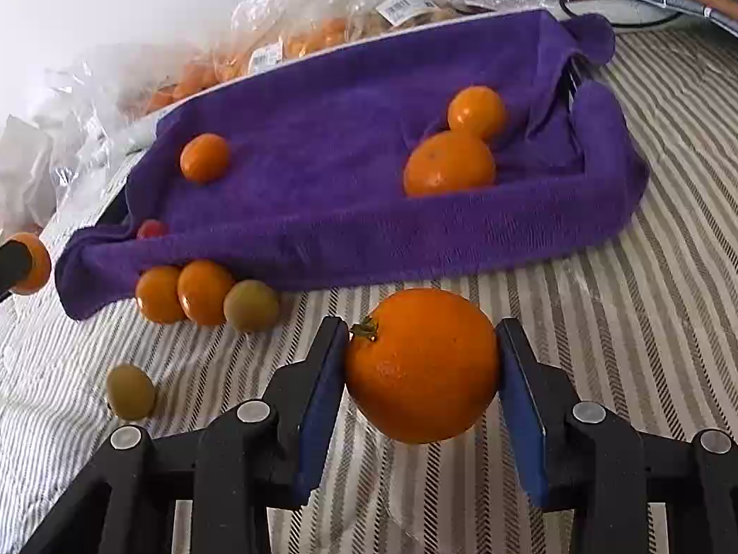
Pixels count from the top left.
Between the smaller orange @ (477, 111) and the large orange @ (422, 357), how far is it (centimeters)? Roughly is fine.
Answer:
16 centimeters
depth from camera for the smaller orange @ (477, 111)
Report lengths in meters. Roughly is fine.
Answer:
0.22 meters
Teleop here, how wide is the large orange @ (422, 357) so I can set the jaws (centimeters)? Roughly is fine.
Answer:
4 centimeters
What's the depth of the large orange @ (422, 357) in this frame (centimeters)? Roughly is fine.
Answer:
10 centimeters
